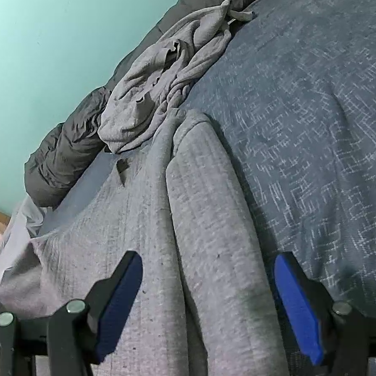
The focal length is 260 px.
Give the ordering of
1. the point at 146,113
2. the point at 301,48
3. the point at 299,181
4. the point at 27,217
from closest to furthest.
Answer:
the point at 299,181, the point at 301,48, the point at 146,113, the point at 27,217

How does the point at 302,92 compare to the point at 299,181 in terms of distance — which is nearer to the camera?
the point at 299,181

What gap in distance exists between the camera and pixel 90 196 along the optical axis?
0.707m

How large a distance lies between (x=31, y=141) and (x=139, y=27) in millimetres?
920

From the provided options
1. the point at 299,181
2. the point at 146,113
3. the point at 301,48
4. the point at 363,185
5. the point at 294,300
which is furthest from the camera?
the point at 146,113

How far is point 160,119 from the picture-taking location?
0.538 meters

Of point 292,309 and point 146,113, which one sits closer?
point 292,309

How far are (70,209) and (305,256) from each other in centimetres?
86.5

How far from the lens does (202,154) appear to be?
27.7 centimetres

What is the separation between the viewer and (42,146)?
1109mm

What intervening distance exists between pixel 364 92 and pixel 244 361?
232 millimetres

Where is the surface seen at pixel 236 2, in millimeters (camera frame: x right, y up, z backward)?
(127, 539, -601)

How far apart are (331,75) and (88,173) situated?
85.7 cm

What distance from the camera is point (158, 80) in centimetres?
63.1

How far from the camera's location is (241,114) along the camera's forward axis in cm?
32.5

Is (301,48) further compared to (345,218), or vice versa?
(301,48)

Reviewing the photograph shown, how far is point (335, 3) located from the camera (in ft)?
0.955

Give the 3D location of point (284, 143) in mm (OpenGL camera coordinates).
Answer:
(94, 44, -239)

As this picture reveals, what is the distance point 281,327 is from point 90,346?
0.125 metres

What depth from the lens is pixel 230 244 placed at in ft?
0.602

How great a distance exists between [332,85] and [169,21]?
693 millimetres

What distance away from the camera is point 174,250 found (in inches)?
8.81

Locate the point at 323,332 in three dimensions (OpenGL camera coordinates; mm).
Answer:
(40, -44, -62)
